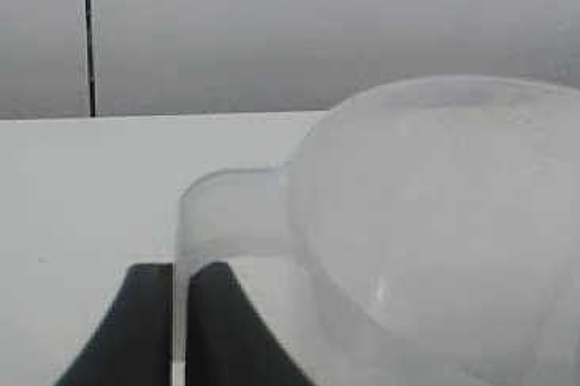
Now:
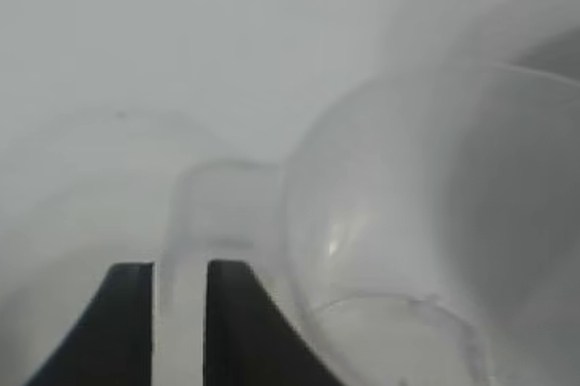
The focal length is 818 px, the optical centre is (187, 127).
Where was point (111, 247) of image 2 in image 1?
out of view
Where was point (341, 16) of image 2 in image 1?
hidden
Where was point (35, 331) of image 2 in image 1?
out of view
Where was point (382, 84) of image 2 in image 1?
out of view
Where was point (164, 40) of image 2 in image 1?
out of view
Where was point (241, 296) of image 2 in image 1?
on the gripper
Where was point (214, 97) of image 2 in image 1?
out of view
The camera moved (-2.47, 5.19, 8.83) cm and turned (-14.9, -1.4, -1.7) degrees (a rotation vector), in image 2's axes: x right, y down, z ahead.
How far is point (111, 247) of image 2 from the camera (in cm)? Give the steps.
Same point in image 1: out of view, so can't triangulate
Depth ≈ 22.0 cm
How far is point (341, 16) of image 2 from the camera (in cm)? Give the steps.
Same point in image 1: hidden, so can't triangulate
Depth ≈ 27.8 cm
